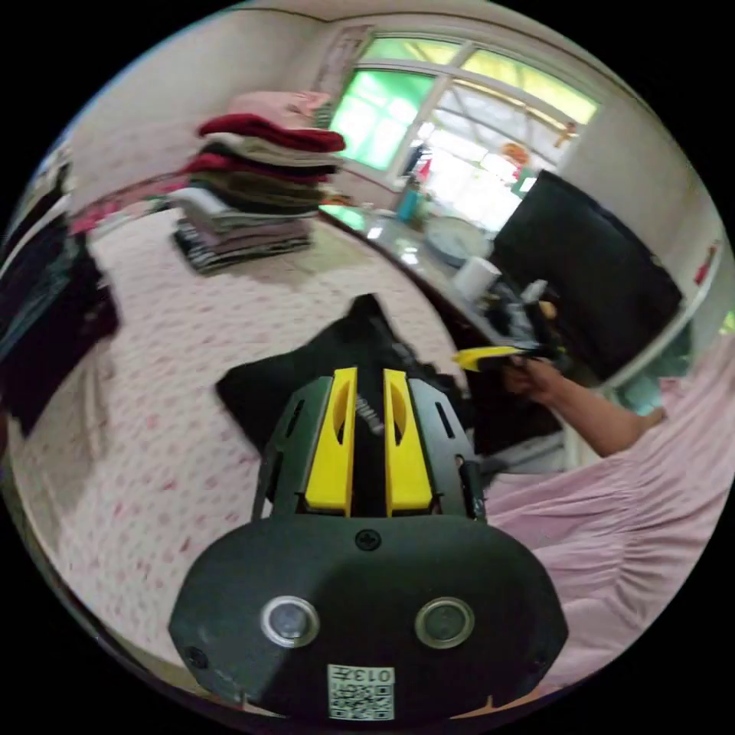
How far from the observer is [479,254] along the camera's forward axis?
112.4 centimetres

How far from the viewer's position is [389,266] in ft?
3.05

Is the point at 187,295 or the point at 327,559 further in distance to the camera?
the point at 187,295

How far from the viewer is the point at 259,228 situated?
0.55 m

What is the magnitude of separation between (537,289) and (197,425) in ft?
5.25

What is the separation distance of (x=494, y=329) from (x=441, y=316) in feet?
0.91

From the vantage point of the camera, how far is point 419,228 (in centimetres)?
137.5

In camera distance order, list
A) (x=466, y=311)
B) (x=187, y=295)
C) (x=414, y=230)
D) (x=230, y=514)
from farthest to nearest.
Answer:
1. (x=414, y=230)
2. (x=466, y=311)
3. (x=187, y=295)
4. (x=230, y=514)

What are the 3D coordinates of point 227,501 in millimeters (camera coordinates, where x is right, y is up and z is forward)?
(-241, -212, 272)

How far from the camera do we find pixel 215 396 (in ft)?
1.17

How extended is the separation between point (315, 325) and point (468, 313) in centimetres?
68.9

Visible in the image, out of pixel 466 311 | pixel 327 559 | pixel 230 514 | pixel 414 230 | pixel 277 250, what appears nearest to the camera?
pixel 327 559

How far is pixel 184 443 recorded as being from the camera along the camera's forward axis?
28.5 centimetres

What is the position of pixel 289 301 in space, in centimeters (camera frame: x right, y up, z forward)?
(-23.3, 20.6, 56.8)

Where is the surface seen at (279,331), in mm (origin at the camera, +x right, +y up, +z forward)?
(-226, 103, 499)

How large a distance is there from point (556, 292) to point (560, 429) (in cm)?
76.4

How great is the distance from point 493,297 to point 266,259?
113.1 cm

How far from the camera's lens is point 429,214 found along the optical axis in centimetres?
130.2

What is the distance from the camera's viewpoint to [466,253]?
1148 millimetres

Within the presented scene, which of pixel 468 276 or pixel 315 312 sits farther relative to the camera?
pixel 468 276

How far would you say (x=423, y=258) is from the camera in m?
1.06

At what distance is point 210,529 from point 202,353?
0.35 meters

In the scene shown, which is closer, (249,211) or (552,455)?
(249,211)
